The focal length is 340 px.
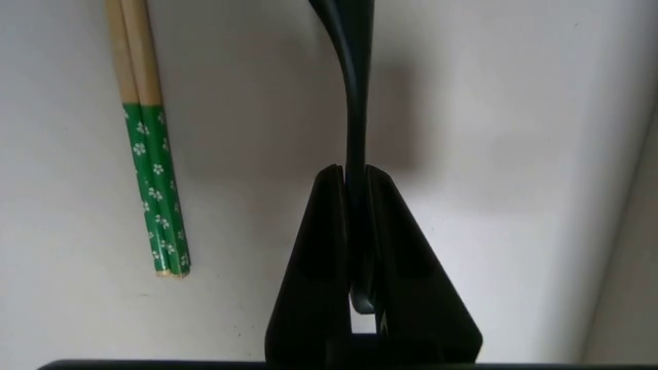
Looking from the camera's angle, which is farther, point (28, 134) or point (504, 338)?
point (504, 338)

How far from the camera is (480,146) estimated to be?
0.15 m

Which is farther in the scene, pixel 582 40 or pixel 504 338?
pixel 504 338

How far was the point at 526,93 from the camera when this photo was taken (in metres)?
0.14

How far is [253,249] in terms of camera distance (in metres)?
0.16

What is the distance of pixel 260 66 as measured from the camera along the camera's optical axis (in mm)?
132

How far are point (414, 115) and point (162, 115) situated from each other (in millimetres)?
103

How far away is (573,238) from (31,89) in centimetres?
26.0

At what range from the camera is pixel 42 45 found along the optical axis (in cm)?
13.3

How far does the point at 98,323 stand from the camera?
162mm

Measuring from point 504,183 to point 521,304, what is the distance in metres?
0.07

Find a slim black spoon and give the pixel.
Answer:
(353, 103)

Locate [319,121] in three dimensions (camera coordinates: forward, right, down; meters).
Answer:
(0.140, -0.003, -0.026)

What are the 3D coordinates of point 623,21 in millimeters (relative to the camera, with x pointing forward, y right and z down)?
(135, 120, -66)

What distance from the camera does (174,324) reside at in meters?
0.17

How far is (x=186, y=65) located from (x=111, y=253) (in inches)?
3.66

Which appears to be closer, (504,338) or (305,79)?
(305,79)

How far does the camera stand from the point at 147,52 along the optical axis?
127 millimetres
